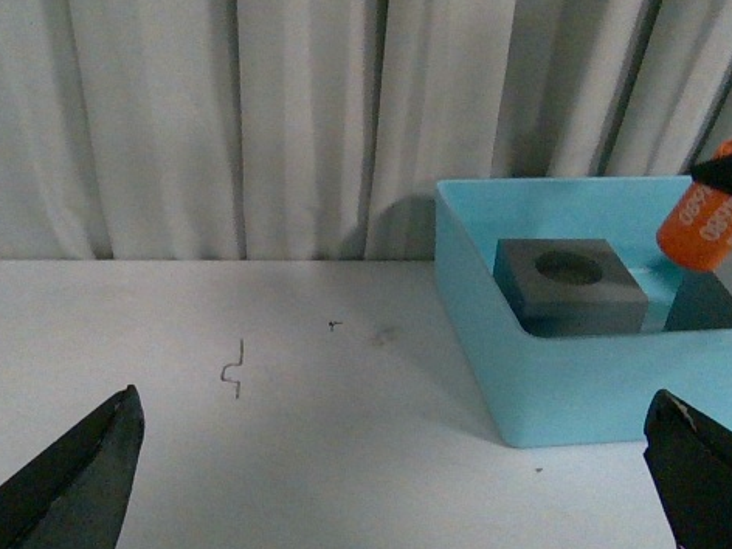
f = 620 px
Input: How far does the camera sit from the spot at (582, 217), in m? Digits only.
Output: 0.61
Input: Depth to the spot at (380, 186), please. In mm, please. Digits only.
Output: 585
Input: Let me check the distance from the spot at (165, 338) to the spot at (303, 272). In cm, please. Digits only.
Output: 16
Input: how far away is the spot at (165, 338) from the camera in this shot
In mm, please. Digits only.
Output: 517
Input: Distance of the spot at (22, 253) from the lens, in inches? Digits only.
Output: 24
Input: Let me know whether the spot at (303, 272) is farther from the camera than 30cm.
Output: Yes.
